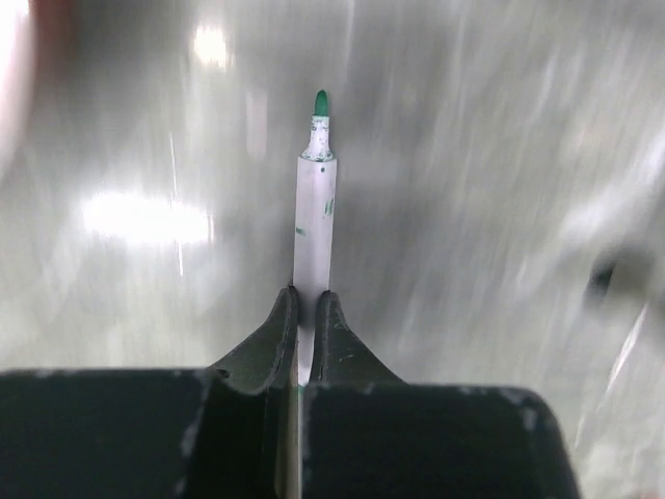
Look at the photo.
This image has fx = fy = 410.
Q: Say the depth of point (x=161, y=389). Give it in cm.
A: Around 3.3 cm.
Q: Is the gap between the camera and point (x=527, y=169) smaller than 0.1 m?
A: No.
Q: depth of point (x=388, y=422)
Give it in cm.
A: Close to 3.2 cm.
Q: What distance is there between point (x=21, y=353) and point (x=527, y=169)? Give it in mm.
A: Around 199 mm, point to point.
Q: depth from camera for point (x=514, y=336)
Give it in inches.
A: About 6.9 in from the camera.
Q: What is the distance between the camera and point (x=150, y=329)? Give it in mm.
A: 153 mm from the camera.
